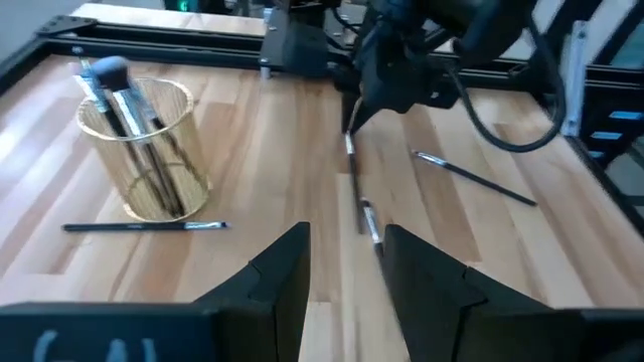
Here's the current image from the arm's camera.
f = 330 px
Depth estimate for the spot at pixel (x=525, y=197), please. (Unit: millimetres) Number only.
358
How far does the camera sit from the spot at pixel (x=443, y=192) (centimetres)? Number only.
35.6
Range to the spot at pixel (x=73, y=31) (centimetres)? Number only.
47.8
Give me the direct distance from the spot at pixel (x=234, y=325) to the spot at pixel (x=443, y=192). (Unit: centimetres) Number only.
35.0
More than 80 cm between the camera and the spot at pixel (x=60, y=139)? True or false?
false
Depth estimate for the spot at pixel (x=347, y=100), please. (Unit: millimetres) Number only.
357
